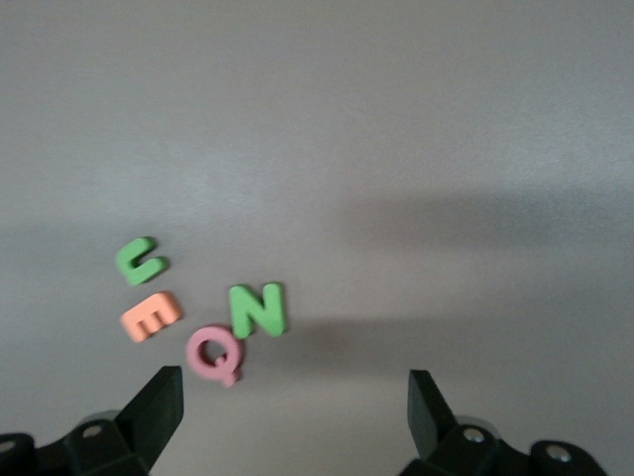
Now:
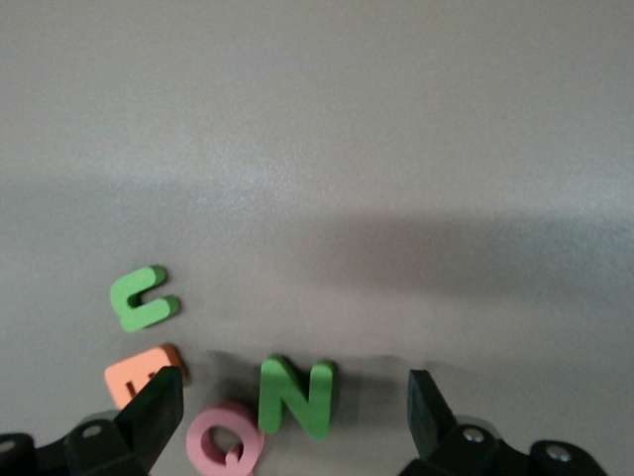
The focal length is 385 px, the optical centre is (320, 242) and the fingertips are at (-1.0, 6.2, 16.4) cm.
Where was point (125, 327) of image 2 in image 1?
[130, 283]
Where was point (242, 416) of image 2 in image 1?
[224, 330]
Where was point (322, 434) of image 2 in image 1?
[278, 330]
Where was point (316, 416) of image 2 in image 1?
[272, 318]
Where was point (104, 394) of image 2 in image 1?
[122, 335]
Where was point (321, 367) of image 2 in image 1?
[271, 285]
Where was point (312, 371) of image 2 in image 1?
[264, 288]
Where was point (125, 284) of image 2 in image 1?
[124, 253]
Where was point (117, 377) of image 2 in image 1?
[130, 320]
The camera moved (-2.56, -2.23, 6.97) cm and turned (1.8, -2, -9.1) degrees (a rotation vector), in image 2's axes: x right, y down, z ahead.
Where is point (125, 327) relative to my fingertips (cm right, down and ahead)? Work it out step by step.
Same point in image 1: (130, 283)
Lens distortion: small
Without the rotation = (130, 283) rotated by (-1.8, 2, 9.1) degrees = (141, 265)
Parallax in y = 265 − 327 = -62 px
Pixels from centre = 265 − 242 = 23 px
Depth = (focal length × move down − pixels from centre × move ahead) / parallax = (385 × (-2.23) − 23 × 6.97) / (-62) = (-858.55 − 160.31) / (-62) = -1018.86 / (-62) = 16.4 cm
Right of the camera = (x − centre x) × depth / focal length = (125 − 320) × 16.4 / 385 = -8.3 cm
Down from the camera = (y − centre y) × depth / focal length = (327 − 242) × 16.4 / 385 = 3.6 cm
Offset = (right, down, depth) − fingertips = (-8.3, 3.6, 16.4) − (-1.0, 6.2, 16.4) = (-7.3, -2.6, 0.0) cm
Between the fingers? no
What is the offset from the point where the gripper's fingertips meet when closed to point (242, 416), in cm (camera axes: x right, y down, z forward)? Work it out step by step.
Same point in image 1: (224, 330)
Lens distortion: small
Without the rotation = (224, 330) rotated by (-1.8, 2, 9.1) degrees = (224, 327)
Parallax in y = 327 − 416 = -89 px
Pixels from centre = 327 − 242 = 85 px
Depth = (focal length × move down − pixels from centre × move ahead) / parallax = (385 × (-2.23) − 85 × 6.97) / (-89) = (-858.55 − 592.45) / (-89) = -1451 / (-89) = 16.3 cm
Right of the camera = (x − centre x) × depth / focal length = (242 − 320) × 16.3 / 385 = -3.3 cm
Down from the camera = (y − centre y) × depth / focal length = (416 − 242) × 16.3 / 385 = 7.4 cm
Offset = (right, down, depth) − fingertips = (-3.3, 7.4, 16.3) − (-1.0, 6.2, 16.4) = (-2.3, 1.2, -0.1) cm
Between the fingers? maybe
